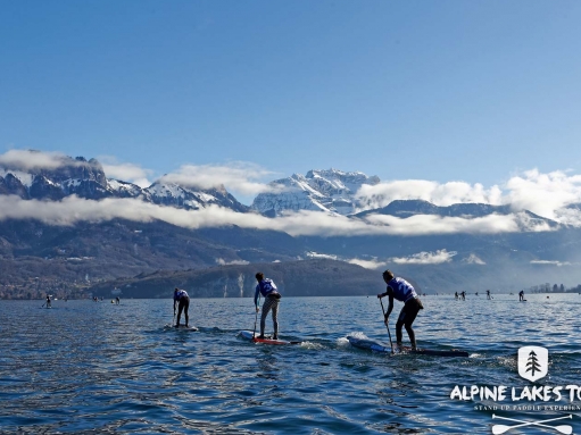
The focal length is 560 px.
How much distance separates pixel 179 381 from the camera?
20.8 meters

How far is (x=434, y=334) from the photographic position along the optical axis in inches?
1615

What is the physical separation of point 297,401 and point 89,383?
8.18 meters

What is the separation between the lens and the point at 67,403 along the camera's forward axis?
16909 millimetres

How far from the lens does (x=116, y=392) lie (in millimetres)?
18617

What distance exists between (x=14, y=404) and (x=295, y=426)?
8.89 m

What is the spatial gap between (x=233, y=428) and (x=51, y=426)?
4.71 metres

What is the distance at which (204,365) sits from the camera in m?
24.9

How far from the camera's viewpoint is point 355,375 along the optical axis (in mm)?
21805

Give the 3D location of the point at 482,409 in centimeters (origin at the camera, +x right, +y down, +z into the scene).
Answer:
(531, 532, 1564)

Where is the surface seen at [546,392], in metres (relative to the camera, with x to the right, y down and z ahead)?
(7.84, 5.37, 17.36)

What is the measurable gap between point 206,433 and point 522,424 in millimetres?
7775

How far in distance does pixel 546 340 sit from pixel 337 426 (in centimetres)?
2632

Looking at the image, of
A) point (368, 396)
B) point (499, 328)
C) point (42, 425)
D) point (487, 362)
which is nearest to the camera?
point (42, 425)

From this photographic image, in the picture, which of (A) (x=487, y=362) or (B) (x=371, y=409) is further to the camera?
(A) (x=487, y=362)

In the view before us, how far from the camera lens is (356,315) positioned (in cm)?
7852

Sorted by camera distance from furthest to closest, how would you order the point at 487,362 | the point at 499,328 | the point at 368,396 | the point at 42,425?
1. the point at 499,328
2. the point at 487,362
3. the point at 368,396
4. the point at 42,425

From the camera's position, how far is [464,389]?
18324 millimetres

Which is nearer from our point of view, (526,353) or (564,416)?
(564,416)

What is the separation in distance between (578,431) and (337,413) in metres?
5.89

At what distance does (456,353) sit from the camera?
25.8 metres

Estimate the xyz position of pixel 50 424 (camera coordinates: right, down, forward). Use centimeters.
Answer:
(-625, 539, 1452)

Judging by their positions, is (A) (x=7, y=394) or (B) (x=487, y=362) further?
(B) (x=487, y=362)
